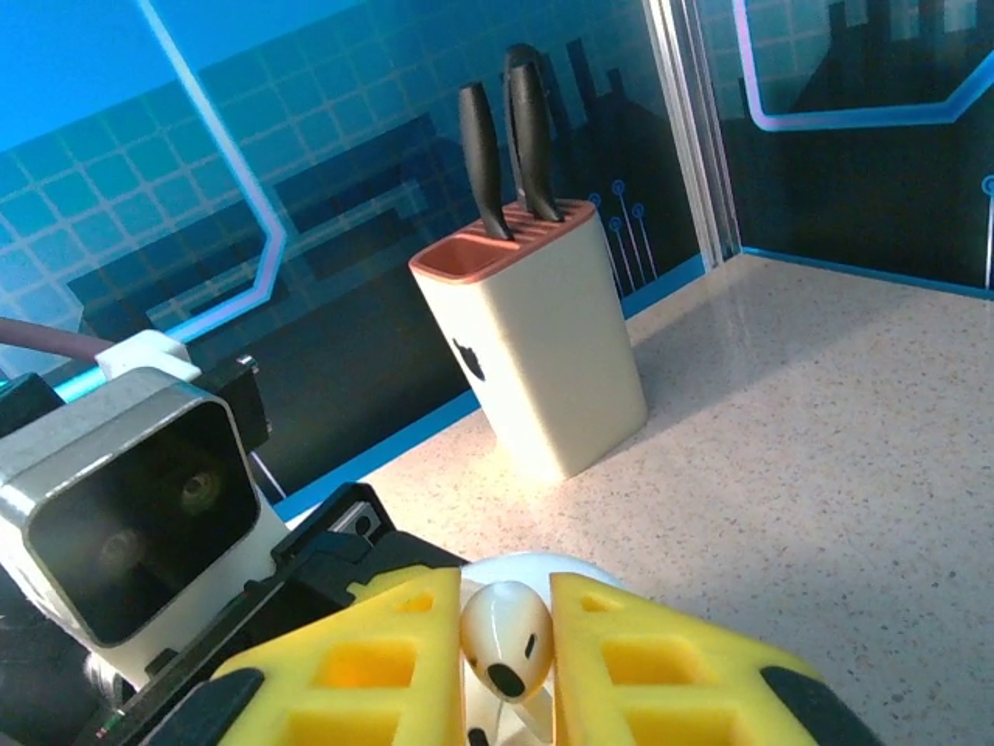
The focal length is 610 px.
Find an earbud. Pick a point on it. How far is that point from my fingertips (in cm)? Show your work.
Where the fingertips would meet: pixel (508, 605), depth ≈ 9.3 cm
Earbud: pixel (505, 622), depth ≈ 8.1 cm
Ahead = object depth − fingertip depth = 8.1 − 9.3 = -1.2 cm
Right of the fingertips ≈ -0.1 cm
Down from the fingertips ≈ -0.2 cm
Straight-line distance = √(ahead² + right² + down²) = √((-1.2)² + (-0.1)² + (-0.2)²) = 1.2 cm
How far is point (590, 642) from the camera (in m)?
0.068
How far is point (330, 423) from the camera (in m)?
0.693
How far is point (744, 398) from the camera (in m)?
0.529
